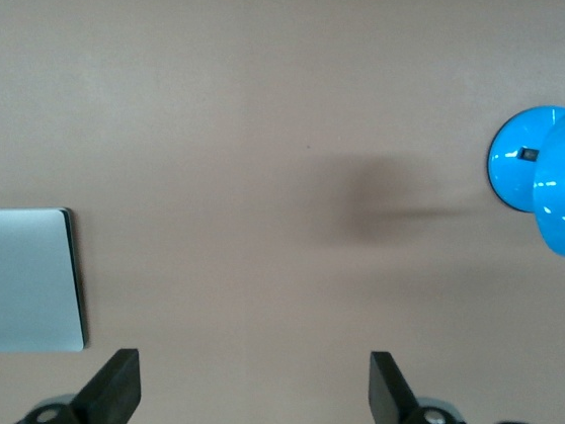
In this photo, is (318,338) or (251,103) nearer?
(251,103)

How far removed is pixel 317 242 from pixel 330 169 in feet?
0.336

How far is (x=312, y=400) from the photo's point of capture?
1.932ft

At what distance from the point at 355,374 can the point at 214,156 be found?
38.1 centimetres

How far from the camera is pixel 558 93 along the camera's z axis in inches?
20.17

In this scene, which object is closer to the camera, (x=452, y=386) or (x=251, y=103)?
(x=251, y=103)

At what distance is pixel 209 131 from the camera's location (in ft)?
1.714

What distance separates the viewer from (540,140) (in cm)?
49.9

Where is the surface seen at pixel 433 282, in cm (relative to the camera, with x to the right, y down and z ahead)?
(21.7, 10.2, 55.7)

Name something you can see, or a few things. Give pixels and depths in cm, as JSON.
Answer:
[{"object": "laptop", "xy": [18, 279], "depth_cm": 54.6}]

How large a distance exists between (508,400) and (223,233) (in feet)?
1.645

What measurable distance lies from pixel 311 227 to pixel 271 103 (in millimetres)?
174

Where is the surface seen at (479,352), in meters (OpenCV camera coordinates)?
(0.293, 0.210, 0.575)

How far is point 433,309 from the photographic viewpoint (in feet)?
1.849

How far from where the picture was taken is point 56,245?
0.538m

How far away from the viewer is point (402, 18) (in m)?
0.498

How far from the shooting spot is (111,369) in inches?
5.14
